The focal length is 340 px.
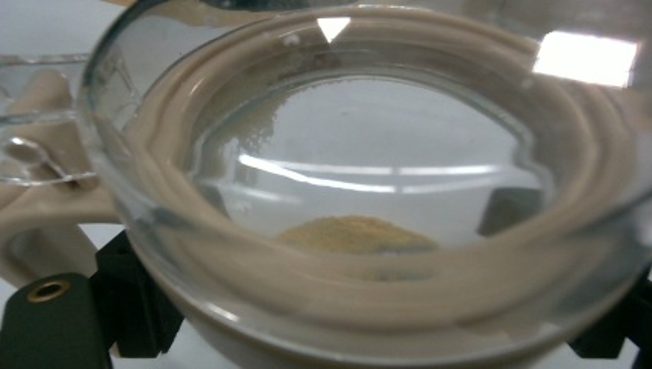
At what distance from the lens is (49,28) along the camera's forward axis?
32.9cm

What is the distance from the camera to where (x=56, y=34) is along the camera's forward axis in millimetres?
318

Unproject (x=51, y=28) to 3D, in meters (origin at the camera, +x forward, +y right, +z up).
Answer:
(0.329, -0.271, 0.154)

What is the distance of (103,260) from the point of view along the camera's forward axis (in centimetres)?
7.0

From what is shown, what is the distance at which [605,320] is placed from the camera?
74 mm

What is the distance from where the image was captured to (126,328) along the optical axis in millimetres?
72

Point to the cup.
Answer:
(362, 154)

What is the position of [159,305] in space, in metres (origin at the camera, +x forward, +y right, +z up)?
(0.073, -0.037, -0.027)

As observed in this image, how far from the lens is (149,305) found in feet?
0.236

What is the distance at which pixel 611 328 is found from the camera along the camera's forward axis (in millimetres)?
74

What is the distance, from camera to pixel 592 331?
74 mm
